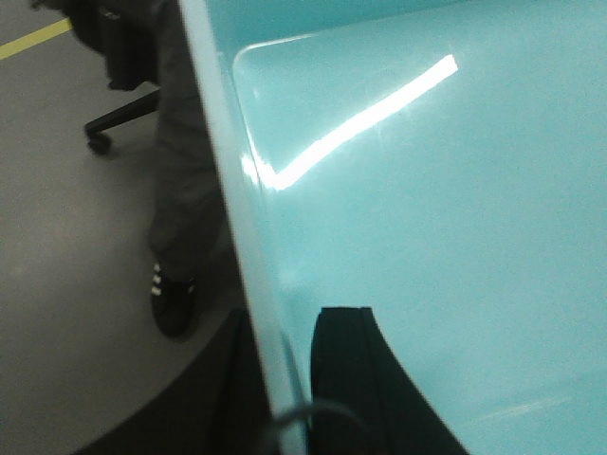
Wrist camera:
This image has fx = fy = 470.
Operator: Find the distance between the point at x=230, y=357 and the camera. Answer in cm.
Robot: 8.8 cm
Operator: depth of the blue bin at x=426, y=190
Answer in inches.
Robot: 7.6 in
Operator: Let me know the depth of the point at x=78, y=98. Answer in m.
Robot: 1.411 m
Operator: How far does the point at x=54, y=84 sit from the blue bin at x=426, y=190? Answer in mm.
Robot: 1503 mm
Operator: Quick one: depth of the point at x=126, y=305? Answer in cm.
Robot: 117.7 cm
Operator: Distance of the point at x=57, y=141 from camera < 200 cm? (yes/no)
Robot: yes
